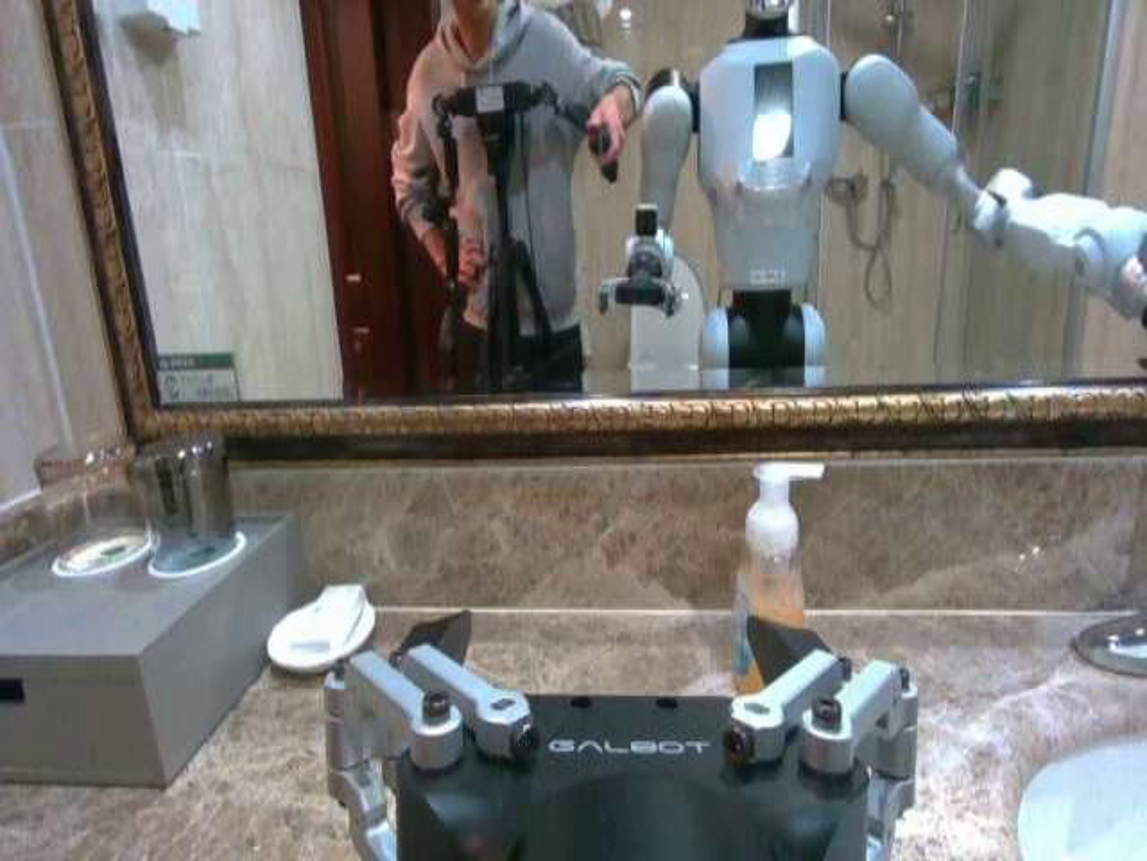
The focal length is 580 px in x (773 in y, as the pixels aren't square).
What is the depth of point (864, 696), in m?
0.121
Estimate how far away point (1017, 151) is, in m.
1.937
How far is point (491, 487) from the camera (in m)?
0.520
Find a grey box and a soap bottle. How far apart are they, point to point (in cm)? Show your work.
Grey box: at (126, 664), depth: about 37.6 cm
Soap bottle: at (771, 587), depth: about 40.7 cm
Difference across the image: about 43.3 cm
Depth difference = 40.7 - 37.6 = 3.1 cm
Straight-line distance = sqrt(difference across the image^2 + depth difference^2) = sqrt(43.3^2 + 3.1^2) = 43.4 cm
